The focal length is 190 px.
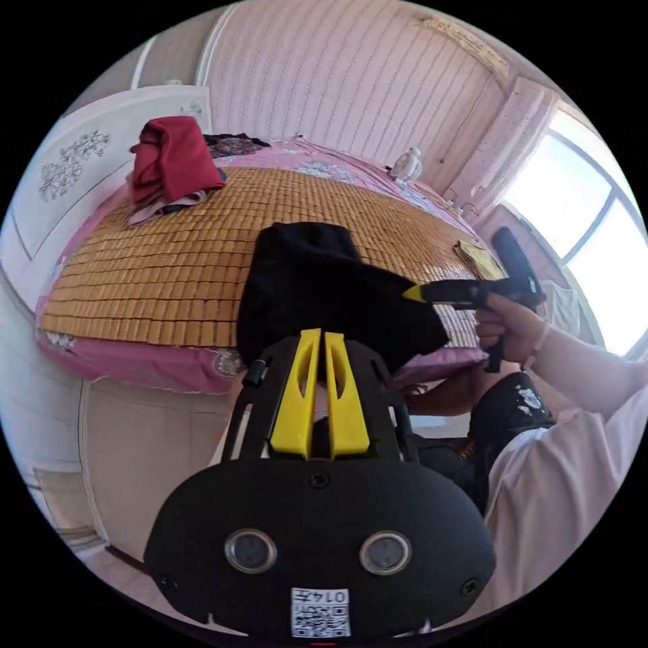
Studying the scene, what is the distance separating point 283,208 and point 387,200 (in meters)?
0.620

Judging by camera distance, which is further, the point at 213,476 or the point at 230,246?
the point at 230,246

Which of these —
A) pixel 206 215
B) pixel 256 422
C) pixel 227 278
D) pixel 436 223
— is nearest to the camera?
pixel 256 422

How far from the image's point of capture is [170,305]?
0.865 feet

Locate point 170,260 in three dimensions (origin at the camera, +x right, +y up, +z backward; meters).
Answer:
(-0.330, 0.146, -0.306)

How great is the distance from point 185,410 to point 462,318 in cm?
103.7

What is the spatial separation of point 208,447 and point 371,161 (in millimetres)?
2438

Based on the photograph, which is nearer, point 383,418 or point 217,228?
point 383,418

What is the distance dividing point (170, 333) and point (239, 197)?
1.600ft

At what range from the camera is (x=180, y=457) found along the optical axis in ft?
1.656

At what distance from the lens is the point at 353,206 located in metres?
0.644

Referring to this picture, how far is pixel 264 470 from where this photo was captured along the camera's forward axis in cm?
4.7

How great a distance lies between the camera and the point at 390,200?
82.2 cm

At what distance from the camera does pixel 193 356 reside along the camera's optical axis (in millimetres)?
259

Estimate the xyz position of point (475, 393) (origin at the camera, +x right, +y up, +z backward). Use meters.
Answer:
(0.444, -0.190, -0.443)

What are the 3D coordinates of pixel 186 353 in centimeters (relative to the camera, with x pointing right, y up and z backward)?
(-22.3, -3.7, -25.3)

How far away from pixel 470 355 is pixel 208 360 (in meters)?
0.632

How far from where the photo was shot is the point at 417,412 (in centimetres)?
65.3

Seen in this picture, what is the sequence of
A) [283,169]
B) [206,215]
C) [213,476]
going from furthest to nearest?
[283,169], [206,215], [213,476]

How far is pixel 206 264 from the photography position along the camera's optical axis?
32.6 cm

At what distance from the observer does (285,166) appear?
0.742 metres

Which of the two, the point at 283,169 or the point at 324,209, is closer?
the point at 324,209

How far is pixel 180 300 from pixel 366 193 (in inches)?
35.65
